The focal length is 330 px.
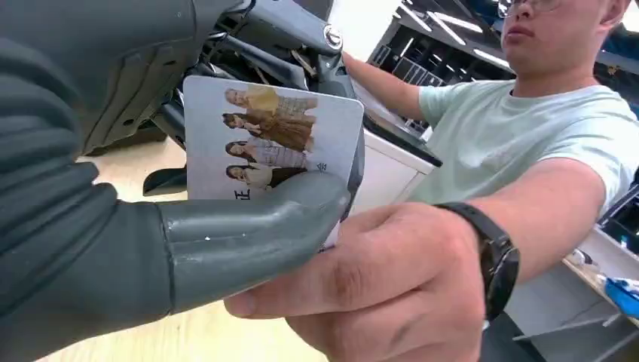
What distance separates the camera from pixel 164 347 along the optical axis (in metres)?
0.33

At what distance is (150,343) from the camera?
1.081 feet

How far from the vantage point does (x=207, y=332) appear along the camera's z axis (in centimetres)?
37.2

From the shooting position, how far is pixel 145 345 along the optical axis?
325 mm

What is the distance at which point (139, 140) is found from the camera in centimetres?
54.5

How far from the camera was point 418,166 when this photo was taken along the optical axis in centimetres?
48.7
